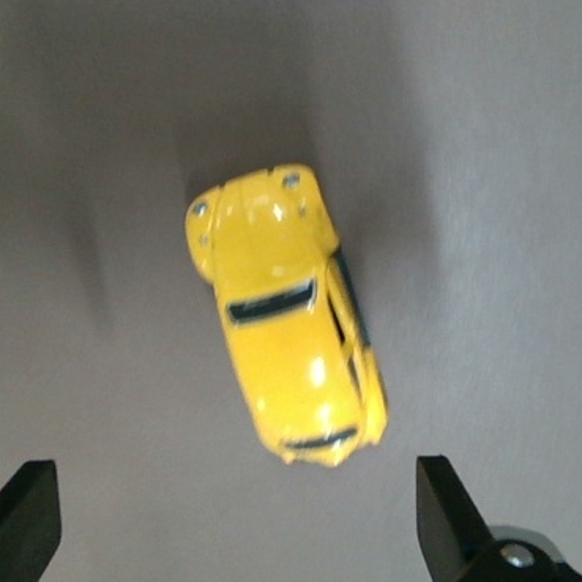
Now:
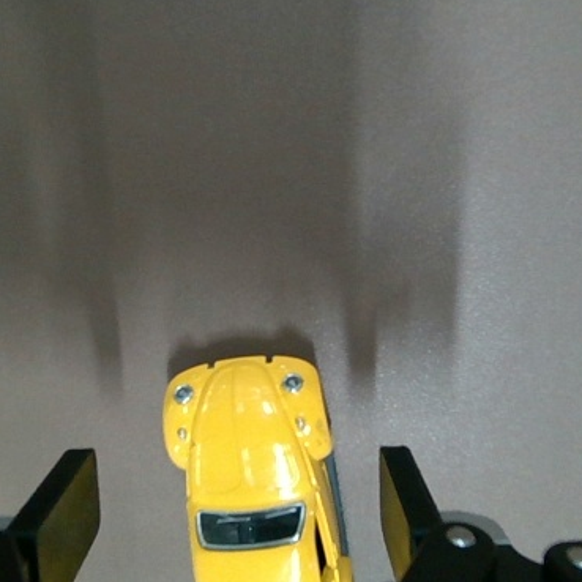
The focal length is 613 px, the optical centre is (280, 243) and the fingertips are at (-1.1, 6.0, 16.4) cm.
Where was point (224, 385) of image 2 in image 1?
[234, 196]
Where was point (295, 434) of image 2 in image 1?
[300, 223]
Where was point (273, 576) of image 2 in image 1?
[298, 344]
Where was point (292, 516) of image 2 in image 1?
[306, 291]
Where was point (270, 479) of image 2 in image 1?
[283, 263]
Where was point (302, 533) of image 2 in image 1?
[316, 302]
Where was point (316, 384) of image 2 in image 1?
[311, 178]
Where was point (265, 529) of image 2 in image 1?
[285, 304]
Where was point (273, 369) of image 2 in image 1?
[274, 176]
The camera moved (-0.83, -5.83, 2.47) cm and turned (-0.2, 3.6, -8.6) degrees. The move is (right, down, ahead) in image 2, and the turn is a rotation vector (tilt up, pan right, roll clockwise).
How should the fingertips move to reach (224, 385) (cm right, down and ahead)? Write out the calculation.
Same point in image 1: (234, 196)
Lens distortion: small
Without the rotation = (234, 196) rotated by (0.2, -3.6, 8.6) degrees = (203, 184)
Disparity in y = 184 − 385 = -201 px
Pixels from centre = 184 − 243 = -59 px
Depth = (focal length × move down − pixels from centre × move ahead) / disparity = (613 × (-5.83) − (-59) × 2.47) / (-201) = (-3573.79 − (-145.73)) / (-201) = -3428.06 / (-201) = 17.1 cm
Right of the camera = (x − centre x) × depth / focal length = (224 − 280) × 17.1 / 613 = -1.6 cm
Down from the camera = (y − centre y) × depth / focal length = (385 − 243) × 17.1 / 613 = 4.0 cm
Offset = (right, down, depth) − fingertips = (-1.6, 4.0, 17.1) − (-1.1, 6.0, 16.4) = (-0.5, -2.0, 0.7) cm
Between the fingers? no
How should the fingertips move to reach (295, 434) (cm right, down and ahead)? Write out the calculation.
Same point in image 1: (300, 223)
Lens distortion: small
Without the rotation = (300, 223) rotated by (0.2, -3.6, 8.6) degrees = (265, 221)
Disparity in y = 221 − 434 = -213 px
Pixels from centre = 221 − 243 = -22 px
Depth = (focal length × move down − pixels from centre × move ahead) / disparity = (613 × (-5.83) − (-22) × 2.47) / (-213) = (-3573.79 − (-54.34)) / (-213) = -3519.45 / (-213) = 16.5 cm
Right of the camera = (x − centre x) × depth / focal length = (295 − 280) × 16.5 / 613 = 0.4 cm
Down from the camera = (y − centre y) × depth / focal length = (434 − 243) × 16.5 / 613 = 5.1 cm
Offset = (right, down, depth) − fingertips = (0.4, 5.1, 16.5) − (-1.1, 6.0, 16.4) = (1.5, -0.9, 0.1) cm
Between the fingers? yes
